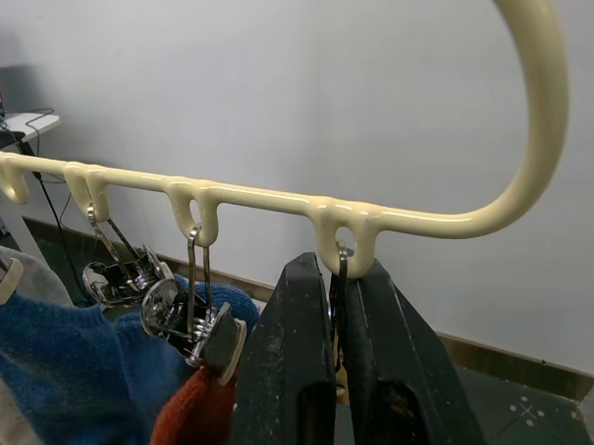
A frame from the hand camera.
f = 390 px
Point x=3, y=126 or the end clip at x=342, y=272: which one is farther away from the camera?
Point x=3, y=126

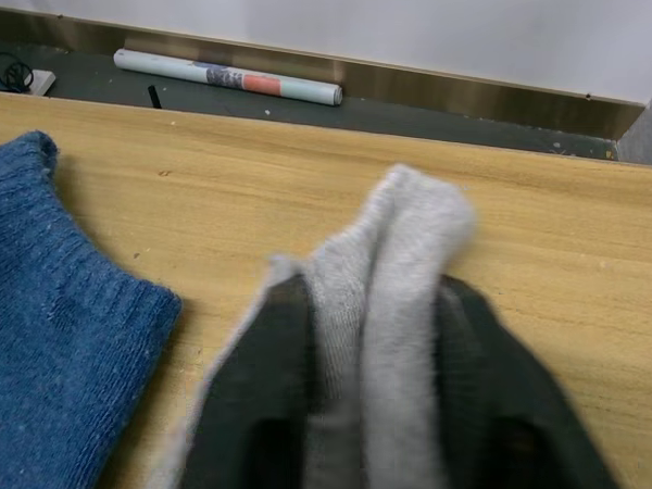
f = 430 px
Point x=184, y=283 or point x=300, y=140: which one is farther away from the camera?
Point x=300, y=140

